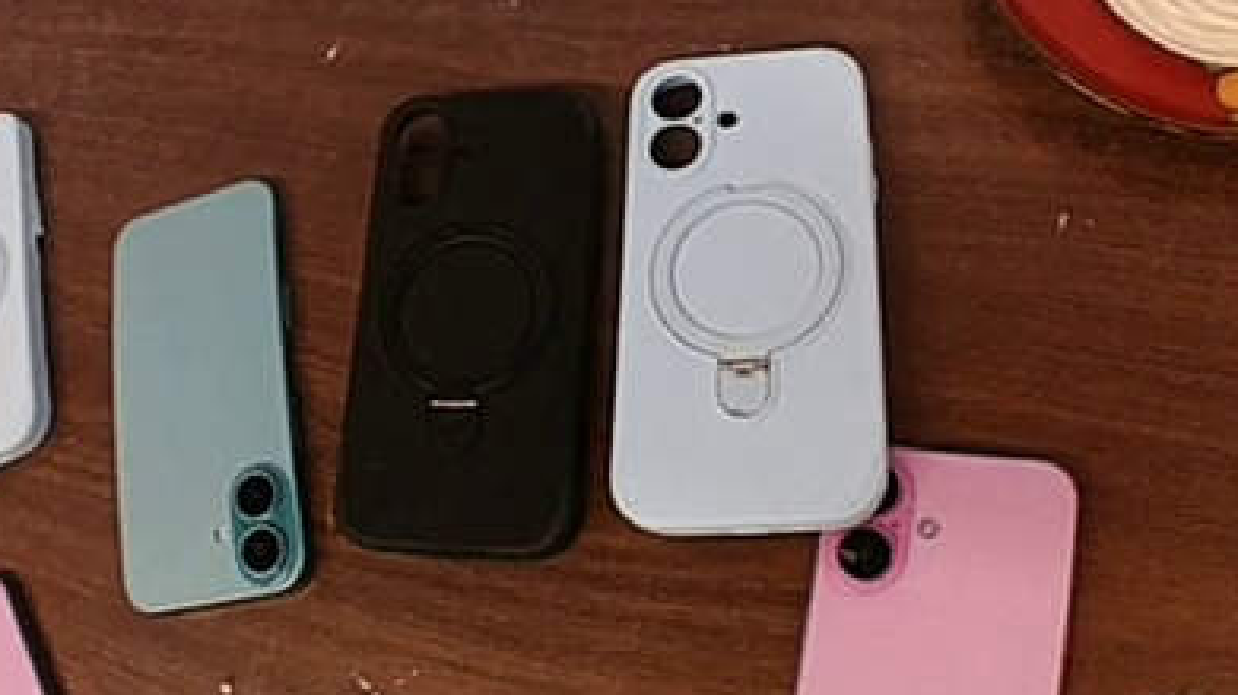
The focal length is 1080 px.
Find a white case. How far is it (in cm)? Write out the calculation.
Pixel: (750, 417)
Edges: (623, 296), (877, 287)
Size in the image = sqrt((877 - 623)^2 + (296 - 287)^2) = 254 px
True size ≈ 7.3 cm
Distance = focal length * true size / size in the image = 1080 * 7.3 / 254 = 31.0 cm
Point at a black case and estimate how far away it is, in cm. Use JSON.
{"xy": [461, 464], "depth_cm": 30.4}
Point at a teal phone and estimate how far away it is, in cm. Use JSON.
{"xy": [214, 534], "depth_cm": 31.2}
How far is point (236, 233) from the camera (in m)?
0.357
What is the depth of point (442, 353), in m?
0.319
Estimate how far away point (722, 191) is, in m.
0.324
